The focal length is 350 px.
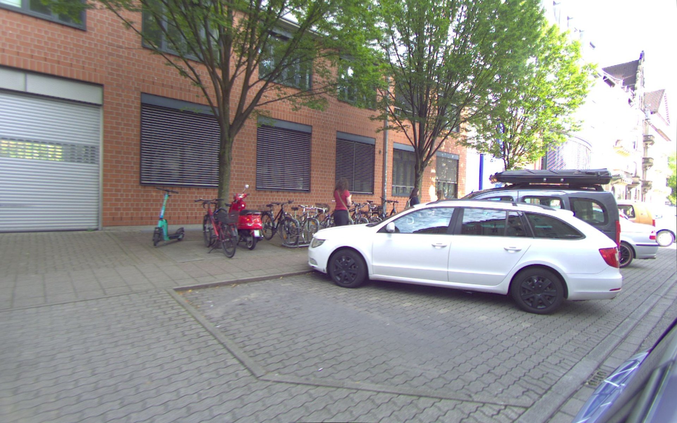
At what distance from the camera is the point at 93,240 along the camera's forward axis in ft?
25.7

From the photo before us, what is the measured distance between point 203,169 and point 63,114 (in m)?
3.69

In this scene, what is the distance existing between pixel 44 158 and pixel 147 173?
231cm

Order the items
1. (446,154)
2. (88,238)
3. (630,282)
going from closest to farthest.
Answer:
(630,282) < (88,238) < (446,154)

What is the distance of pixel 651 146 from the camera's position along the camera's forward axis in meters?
60.0

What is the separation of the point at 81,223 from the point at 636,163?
212ft

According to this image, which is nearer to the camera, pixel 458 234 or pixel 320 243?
pixel 458 234

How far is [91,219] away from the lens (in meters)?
9.36

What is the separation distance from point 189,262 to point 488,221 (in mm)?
5132

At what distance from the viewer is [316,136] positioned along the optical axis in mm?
13825

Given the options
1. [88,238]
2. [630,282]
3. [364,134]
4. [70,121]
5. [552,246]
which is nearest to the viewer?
[552,246]

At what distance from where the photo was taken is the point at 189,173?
35.4 ft

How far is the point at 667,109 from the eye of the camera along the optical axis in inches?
2740

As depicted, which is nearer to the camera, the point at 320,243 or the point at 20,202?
the point at 320,243

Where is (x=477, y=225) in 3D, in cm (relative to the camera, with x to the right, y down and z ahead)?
(209, 25, 508)

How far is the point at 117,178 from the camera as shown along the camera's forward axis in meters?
9.55

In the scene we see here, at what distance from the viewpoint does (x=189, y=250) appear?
24.3 ft

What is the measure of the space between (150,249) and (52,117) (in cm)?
461

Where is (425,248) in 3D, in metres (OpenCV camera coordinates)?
(1.38, 0.60, 5.26)

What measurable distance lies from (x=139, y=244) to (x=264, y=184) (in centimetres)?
532

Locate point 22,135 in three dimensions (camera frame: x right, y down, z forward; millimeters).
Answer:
(-7497, -1672, 8411)

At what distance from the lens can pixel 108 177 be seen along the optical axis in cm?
941

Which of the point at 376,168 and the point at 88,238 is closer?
the point at 88,238
